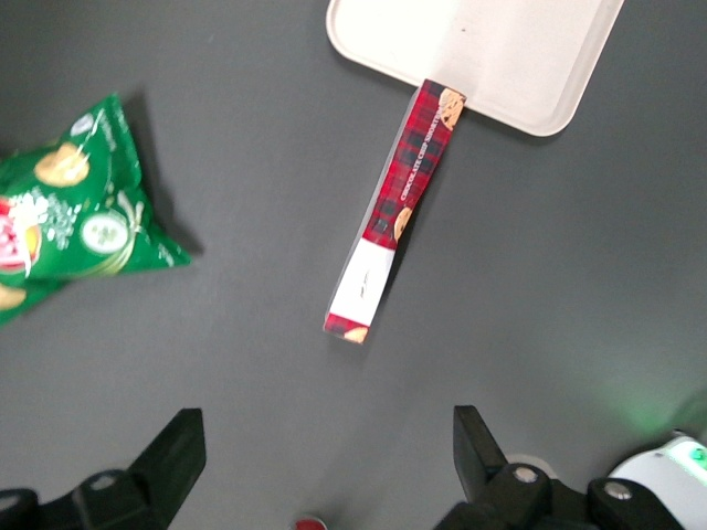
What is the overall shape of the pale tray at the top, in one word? Rectangular
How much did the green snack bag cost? The photo can't tell us the price of the green snack bag.
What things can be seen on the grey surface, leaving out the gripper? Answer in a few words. Green snack bags, a red plaid box, a pale tray, a white object with a green light, and a small red item
If you measured straight from the box near (394, 216) to the surface at (529, 19) with a ruler, what would you get? Around 25.1 cm.
